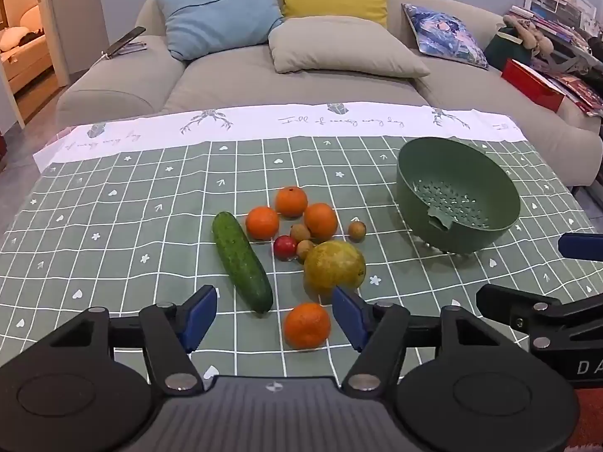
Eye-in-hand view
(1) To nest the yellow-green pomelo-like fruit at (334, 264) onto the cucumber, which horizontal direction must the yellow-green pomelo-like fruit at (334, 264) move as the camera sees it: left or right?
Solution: Left.
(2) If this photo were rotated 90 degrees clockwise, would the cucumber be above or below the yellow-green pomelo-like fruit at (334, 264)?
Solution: Above.
